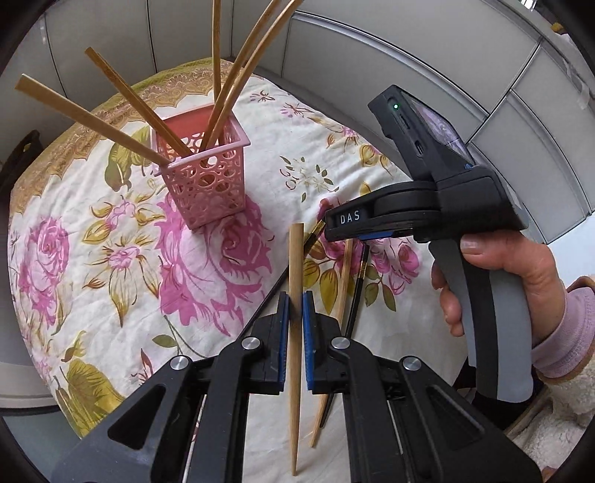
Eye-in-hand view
Comparing pixel (x=144, y=150) and the basket located at (x=208, y=182), the smaller distance from the camera belongs to pixel (x=144, y=150).
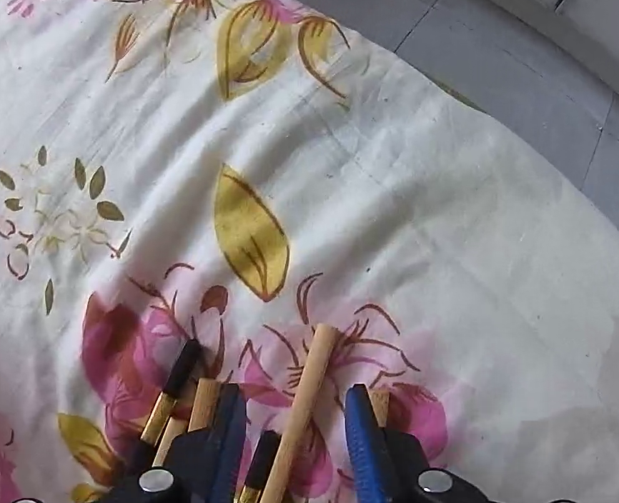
Comparing pixel (x=236, y=122) and pixel (x=494, y=34), the smaller distance from the camera belongs to pixel (x=236, y=122).
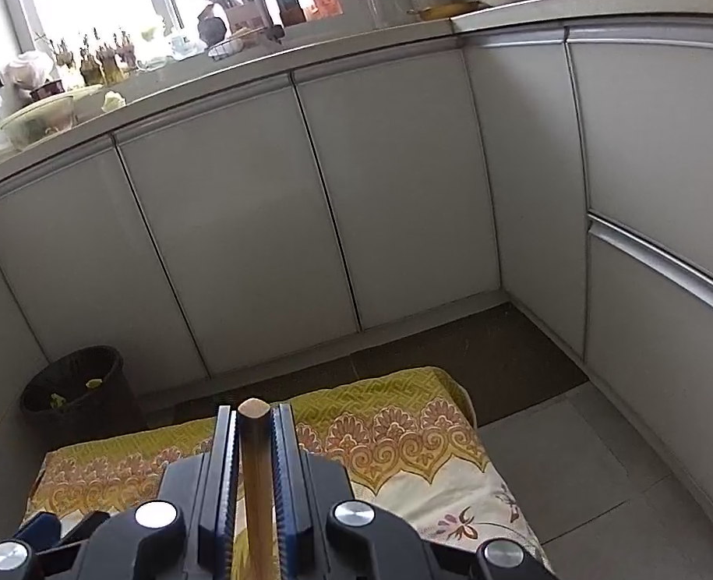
Comparing pixel (x=29, y=514) and pixel (x=141, y=175), the smaller distance from the camera belongs to pixel (x=29, y=514).
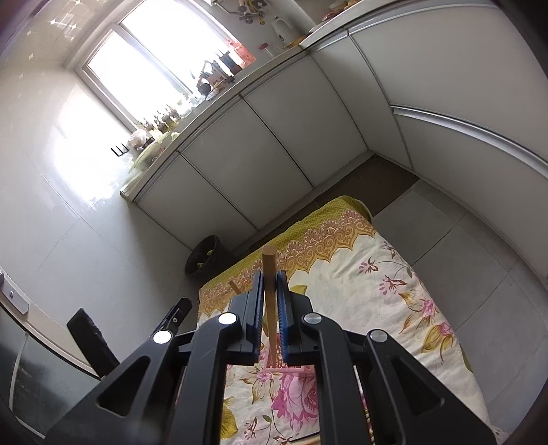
Comparing the cloth located at (x=377, y=291) and pixel (x=253, y=244), the smaller distance from the camera belongs to the cloth located at (x=377, y=291).
